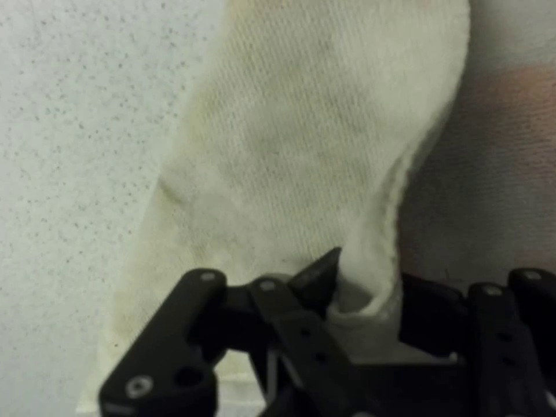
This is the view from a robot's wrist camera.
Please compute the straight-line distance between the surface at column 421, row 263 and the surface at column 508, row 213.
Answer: They're about 3.8 centimetres apart.
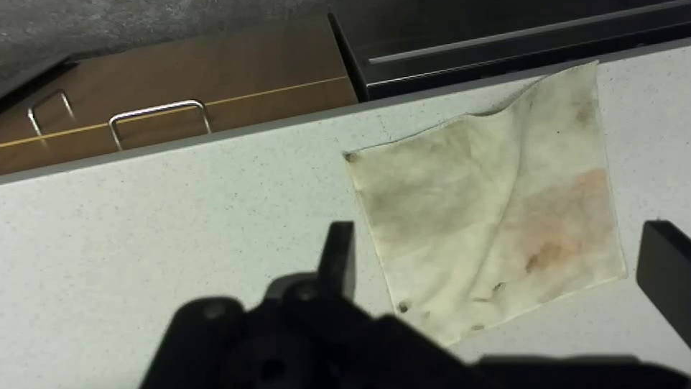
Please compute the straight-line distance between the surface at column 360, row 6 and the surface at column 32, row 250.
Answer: They're about 84.3 centimetres apart.
